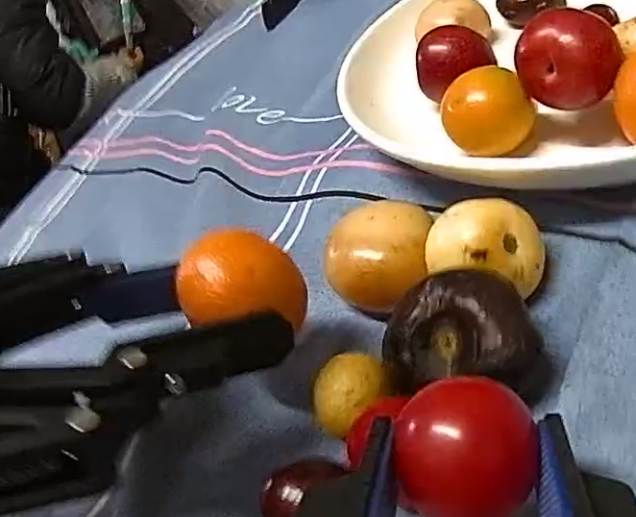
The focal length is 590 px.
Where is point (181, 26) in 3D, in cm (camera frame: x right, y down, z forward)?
(-40.5, -62.8, 152.0)

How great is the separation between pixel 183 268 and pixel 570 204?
14.2 cm

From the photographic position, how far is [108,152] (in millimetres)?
505

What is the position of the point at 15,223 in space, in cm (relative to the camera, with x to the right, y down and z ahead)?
(-29.8, -3.6, 52.1)

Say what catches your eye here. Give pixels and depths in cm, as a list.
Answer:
- red tomato (467, 466): 9.8 cm

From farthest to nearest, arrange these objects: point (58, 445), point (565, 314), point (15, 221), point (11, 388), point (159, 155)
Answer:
point (15, 221) → point (159, 155) → point (565, 314) → point (11, 388) → point (58, 445)

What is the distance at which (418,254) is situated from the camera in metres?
0.20

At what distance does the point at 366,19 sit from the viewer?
0.44 meters

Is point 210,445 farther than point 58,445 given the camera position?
Yes

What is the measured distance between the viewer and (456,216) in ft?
0.61

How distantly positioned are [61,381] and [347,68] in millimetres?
227

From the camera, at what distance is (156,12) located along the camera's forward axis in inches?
60.57

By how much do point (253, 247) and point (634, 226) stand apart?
13.0 centimetres

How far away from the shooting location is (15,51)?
74.7 cm

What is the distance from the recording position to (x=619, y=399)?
0.14 meters

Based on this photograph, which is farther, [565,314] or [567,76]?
[567,76]

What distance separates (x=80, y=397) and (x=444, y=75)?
0.21m

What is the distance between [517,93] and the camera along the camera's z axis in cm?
21.8
